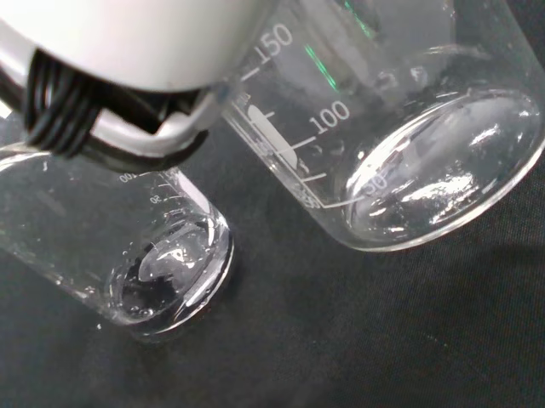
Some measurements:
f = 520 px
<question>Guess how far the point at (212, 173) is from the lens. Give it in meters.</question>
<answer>0.269 m</answer>
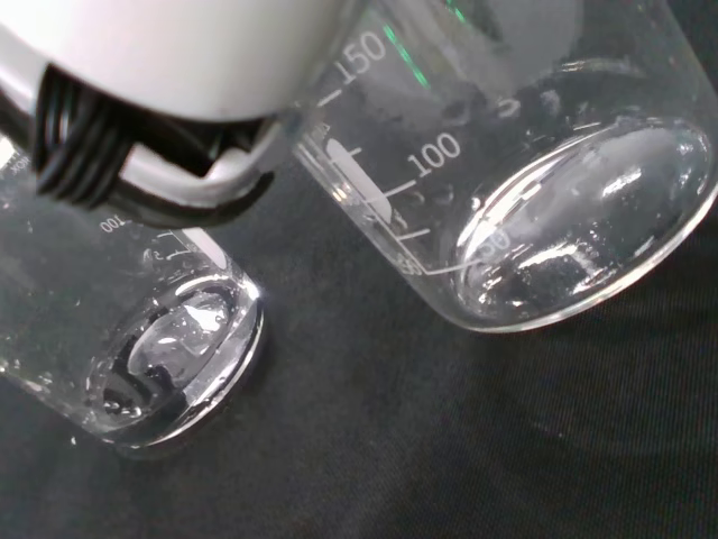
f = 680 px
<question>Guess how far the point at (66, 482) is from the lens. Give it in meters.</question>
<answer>0.202 m</answer>
